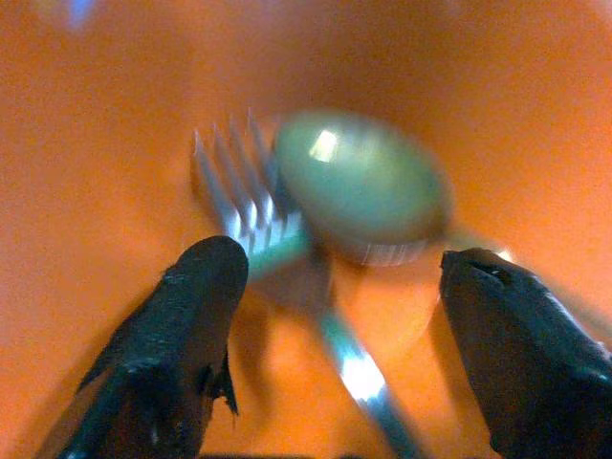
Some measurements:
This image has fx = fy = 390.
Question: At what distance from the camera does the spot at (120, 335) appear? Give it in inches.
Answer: 2.4 in

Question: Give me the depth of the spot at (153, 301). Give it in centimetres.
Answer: 6.6 cm

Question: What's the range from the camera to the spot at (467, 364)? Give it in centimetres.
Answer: 8.9 cm

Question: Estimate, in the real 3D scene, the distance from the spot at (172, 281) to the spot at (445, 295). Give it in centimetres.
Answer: 6.7 cm

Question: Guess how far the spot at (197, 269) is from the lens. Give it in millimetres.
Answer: 78 mm

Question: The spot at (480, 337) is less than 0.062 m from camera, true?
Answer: No

